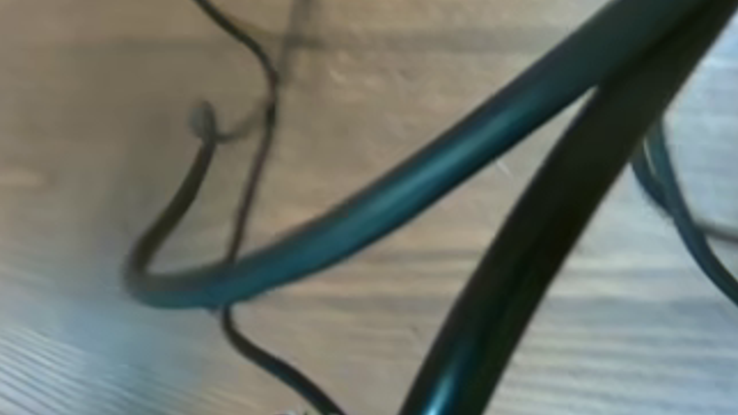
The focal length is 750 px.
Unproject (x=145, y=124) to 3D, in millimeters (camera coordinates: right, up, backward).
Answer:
(-139, 51, -455)

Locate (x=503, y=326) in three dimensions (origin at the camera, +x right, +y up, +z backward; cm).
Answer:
(1.3, -1.1, -7.1)

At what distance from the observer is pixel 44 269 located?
1.738 feet

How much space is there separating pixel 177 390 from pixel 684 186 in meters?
0.325

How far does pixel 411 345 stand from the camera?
14.77 inches

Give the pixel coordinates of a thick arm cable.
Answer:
(578, 170)

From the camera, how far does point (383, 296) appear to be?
1.248 ft

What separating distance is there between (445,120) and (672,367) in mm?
144

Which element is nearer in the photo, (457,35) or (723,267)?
(723,267)

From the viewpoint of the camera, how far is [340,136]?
0.381 meters

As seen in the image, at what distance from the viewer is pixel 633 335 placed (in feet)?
1.043

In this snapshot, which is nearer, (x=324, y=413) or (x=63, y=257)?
(x=324, y=413)

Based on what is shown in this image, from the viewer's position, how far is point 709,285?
30.0 centimetres

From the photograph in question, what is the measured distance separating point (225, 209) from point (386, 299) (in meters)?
0.113

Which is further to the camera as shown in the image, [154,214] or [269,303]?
[154,214]

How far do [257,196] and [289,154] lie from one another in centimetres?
3.3

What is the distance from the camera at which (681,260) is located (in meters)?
0.304

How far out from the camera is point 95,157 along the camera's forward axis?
1.586ft
